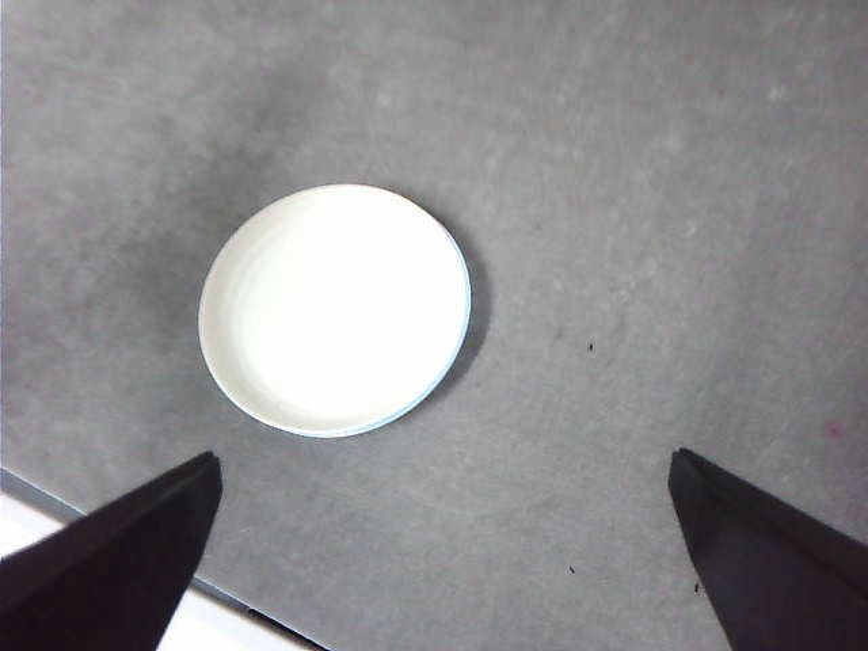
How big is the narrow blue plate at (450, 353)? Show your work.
Real size ≈ 21.0 cm
Opposite edges: (198, 311), (469, 311)
Apparent size = 469 − 198 = 271 px
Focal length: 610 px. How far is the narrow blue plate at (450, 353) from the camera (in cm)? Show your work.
Depth = focal length × real size / apparent size = 610 × 21.0 / 271 = 47.3 cm
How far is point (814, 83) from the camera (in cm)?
48.6
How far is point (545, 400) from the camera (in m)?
0.431
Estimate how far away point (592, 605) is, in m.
0.381
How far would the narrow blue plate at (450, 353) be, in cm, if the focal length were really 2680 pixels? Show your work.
Depth = focal length × real size / apparent size = 2680 × 21.0 / 271 = 207.7 cm
